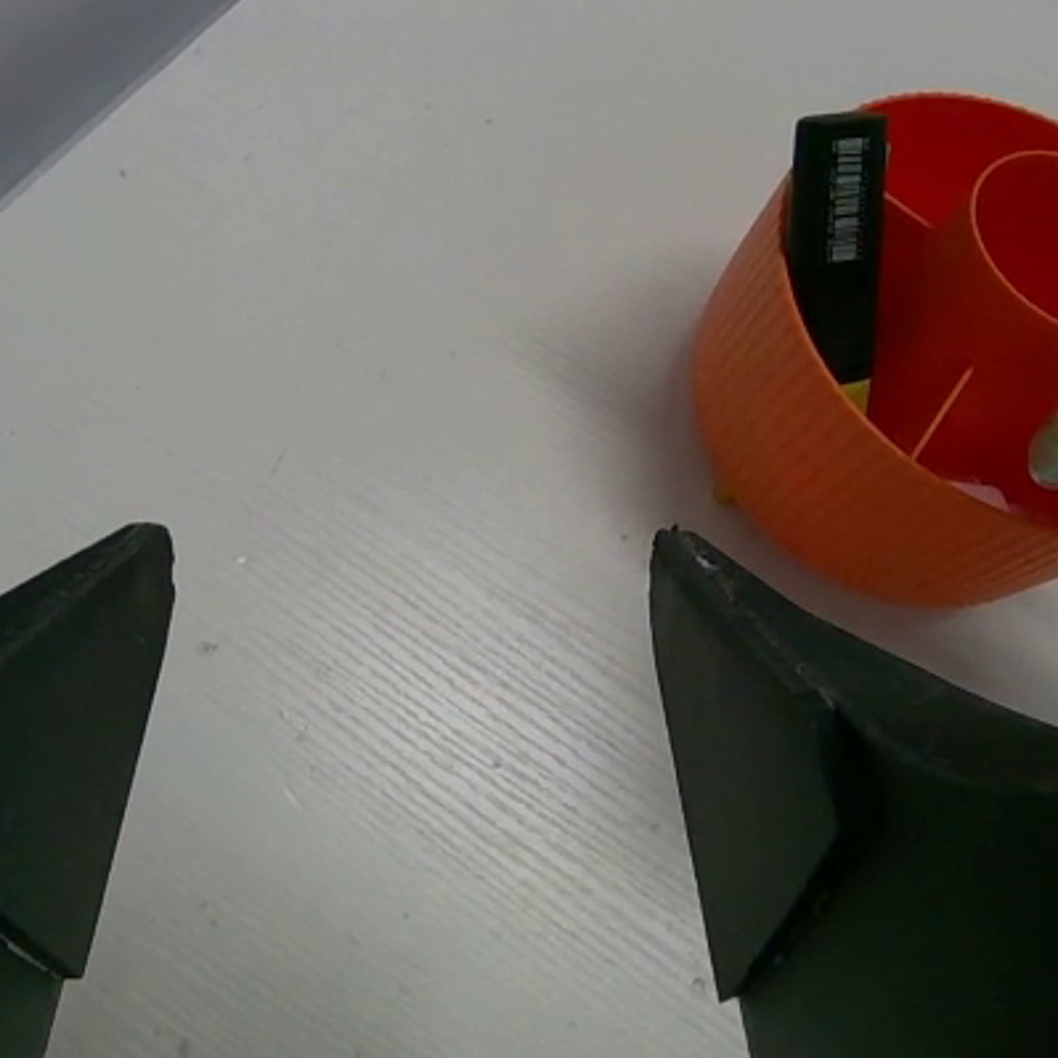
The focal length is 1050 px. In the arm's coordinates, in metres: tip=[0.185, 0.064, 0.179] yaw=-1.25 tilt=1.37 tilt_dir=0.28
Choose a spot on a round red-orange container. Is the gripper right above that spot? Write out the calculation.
Round red-orange container: at (844, 499)
Going straight down, the gripper lands at: (319, 761)
Gap right in the image: about 0.139 m
Gap up in the image: about 0.064 m
Image right, in the arm's axes = (cos(yaw), sin(yaw)) = (cos(-1.25), sin(-1.25)) = (0.315, -0.949)
Image up, in the arm's axes = (-sin(yaw), cos(yaw)) = (0.949, 0.315)
Move = gap right * image right + gap up * image up = 0.139 * (0.315, -0.949) + 0.064 * (0.949, 0.315) = (0.105, -0.112) m
Target = tip + move = (0.185, 0.064) + (0.105, -0.112) = (0.290, -0.048) m
Distance to move = sqrt(0.105^2 + (-0.112)^2) = 0.154 m
Lined up (within 0.02 m)? 0.154 >= 0.02, so no
